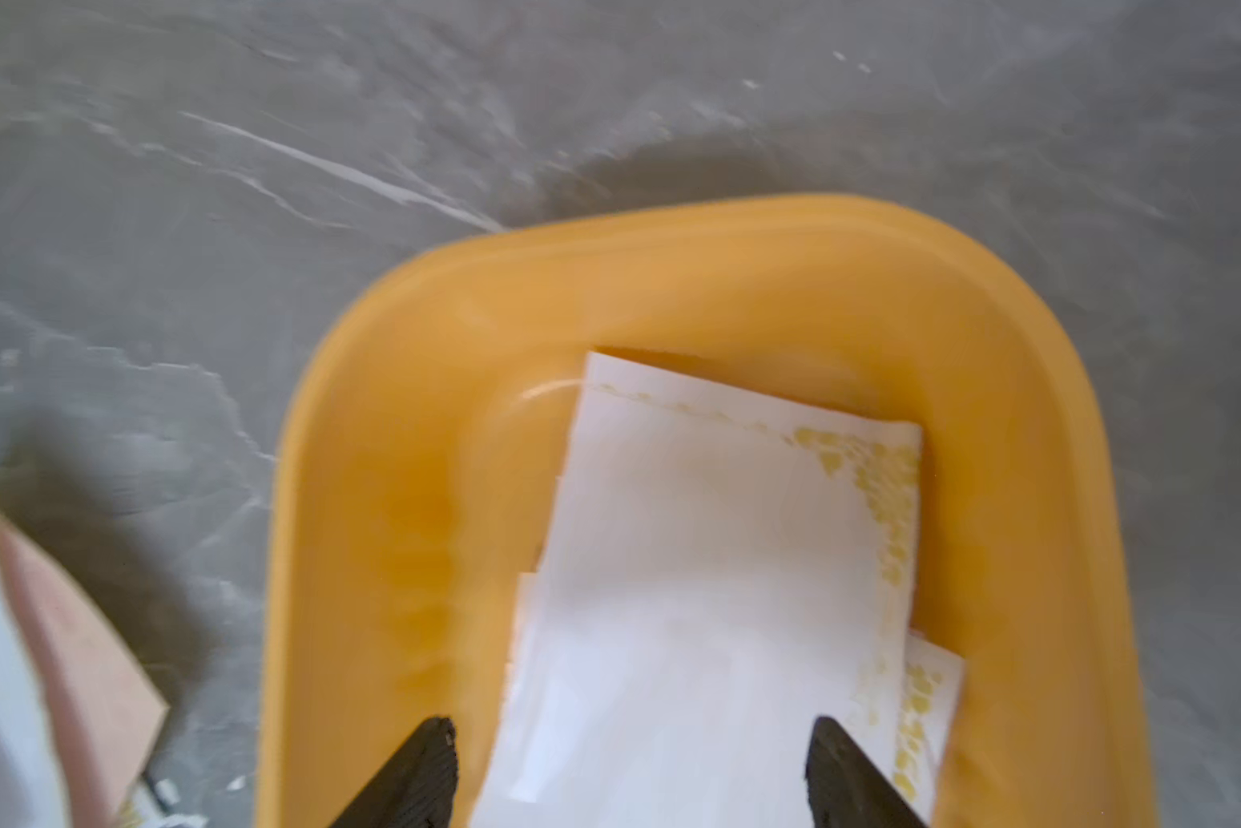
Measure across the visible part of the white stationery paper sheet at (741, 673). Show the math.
Physical span ~ 9.7 cm
Endpoints: (528, 619), (898, 714)
Span in pixels = sqrt((898 - 528)**2 + (714 - 619)**2) = 382 px
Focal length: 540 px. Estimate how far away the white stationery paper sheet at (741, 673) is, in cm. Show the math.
Distance = focal length * physical span / span in pixels = 540 * 9.7 / 382 = 13.7 cm
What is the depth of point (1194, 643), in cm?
14.2
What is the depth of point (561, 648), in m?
0.147
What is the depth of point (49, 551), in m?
0.226
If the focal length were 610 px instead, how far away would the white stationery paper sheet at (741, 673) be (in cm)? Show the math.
Distance = focal length * physical span / span in pixels = 610 * 9.7 / 382 = 15.5 cm
